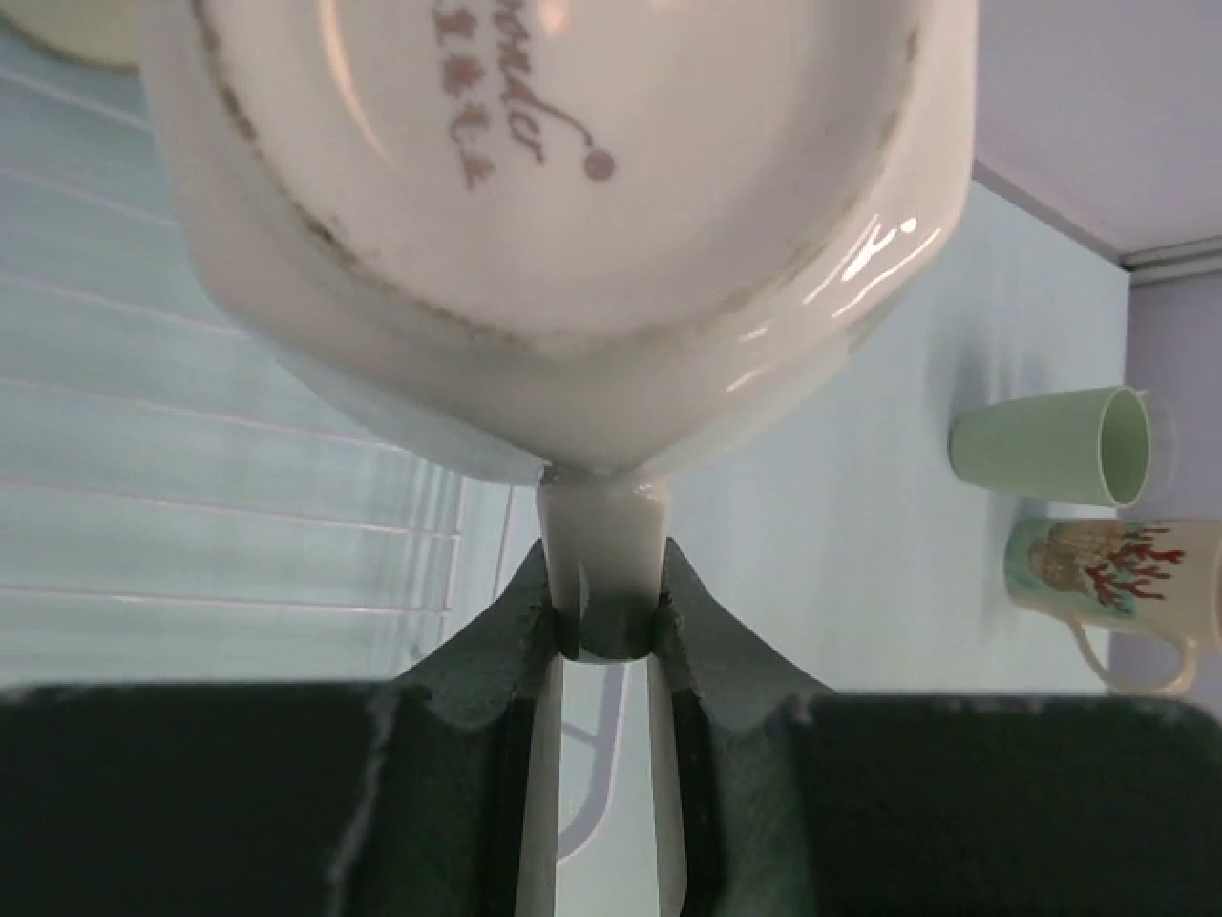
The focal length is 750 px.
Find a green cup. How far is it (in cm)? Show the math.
Position in the image: (1072, 447)
Endpoints: (1051, 394), (1051, 501)
Apparent span = 501 - 394 = 107 px
Physical span ≈ 7.1 cm
Depth = focal length · physical span / apparent span = 750 · 7.1 / 107 = 49.8 cm
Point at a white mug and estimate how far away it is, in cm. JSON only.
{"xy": [562, 239], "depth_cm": 7.3}
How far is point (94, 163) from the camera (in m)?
0.244
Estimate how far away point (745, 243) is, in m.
0.074
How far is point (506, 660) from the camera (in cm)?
8.7
